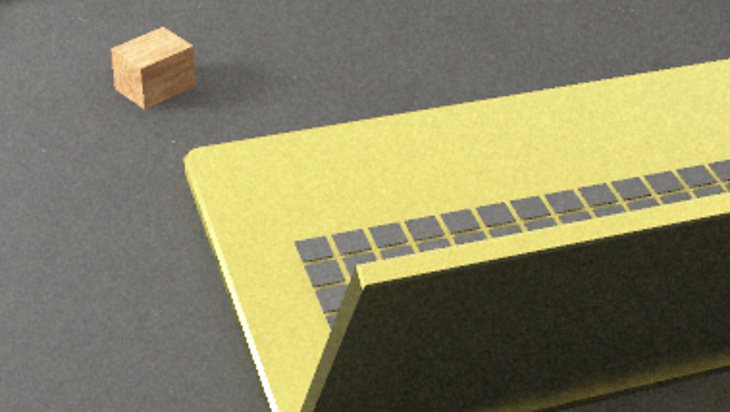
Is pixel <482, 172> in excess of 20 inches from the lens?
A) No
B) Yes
B
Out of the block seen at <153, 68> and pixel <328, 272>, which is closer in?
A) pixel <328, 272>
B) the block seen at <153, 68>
A
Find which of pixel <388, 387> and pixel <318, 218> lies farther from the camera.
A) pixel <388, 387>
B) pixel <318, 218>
B
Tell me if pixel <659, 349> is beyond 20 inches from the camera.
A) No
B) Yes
B
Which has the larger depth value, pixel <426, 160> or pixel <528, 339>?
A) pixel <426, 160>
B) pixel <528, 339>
A
